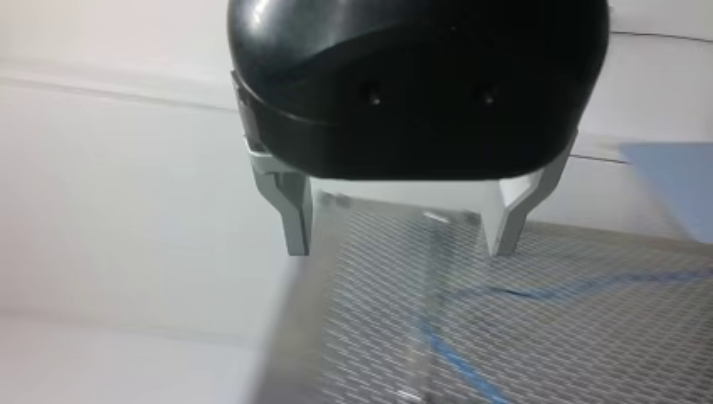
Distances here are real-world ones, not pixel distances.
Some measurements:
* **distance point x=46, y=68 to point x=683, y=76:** 1.73 m
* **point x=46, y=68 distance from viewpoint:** 1.39 m
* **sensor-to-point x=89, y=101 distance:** 1.27 m
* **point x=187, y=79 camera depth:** 1.47 m
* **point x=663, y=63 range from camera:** 1.38 m
